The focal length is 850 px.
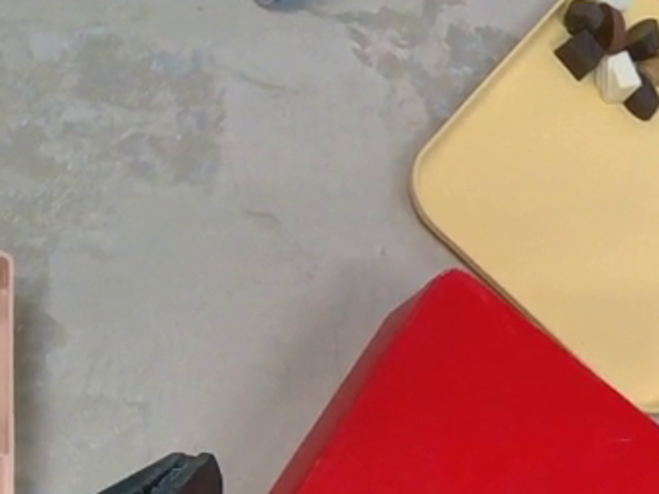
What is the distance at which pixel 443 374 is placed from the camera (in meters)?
0.385

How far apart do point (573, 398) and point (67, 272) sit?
0.810ft

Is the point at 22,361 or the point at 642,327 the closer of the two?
the point at 22,361

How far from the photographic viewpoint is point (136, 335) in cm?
41.7

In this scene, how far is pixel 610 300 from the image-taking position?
0.513 m

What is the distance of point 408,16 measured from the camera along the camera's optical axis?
1.783 feet

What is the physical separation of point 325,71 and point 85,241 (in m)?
0.170

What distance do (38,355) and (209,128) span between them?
0.480 ft

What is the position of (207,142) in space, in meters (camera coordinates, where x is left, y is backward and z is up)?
(0.061, -0.466, 0.053)

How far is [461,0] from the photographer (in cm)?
56.5

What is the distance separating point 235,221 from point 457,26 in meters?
0.210

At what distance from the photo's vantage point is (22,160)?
1.419 feet

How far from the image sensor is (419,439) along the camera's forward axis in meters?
0.369

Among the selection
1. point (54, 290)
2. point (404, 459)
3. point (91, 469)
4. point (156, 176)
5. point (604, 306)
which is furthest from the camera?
point (604, 306)

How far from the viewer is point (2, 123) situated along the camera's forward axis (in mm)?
436

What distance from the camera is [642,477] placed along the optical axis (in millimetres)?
397

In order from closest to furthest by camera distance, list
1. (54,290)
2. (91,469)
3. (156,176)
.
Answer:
(91,469)
(54,290)
(156,176)

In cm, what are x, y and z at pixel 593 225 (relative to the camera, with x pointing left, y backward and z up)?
(-17.0, -53.0, 1.5)

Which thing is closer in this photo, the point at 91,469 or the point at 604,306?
the point at 91,469

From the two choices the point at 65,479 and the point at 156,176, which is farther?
the point at 156,176

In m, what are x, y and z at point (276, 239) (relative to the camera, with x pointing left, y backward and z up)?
(0.026, -0.458, 0.003)

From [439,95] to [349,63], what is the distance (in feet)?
0.193

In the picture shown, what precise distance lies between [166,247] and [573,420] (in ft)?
0.714
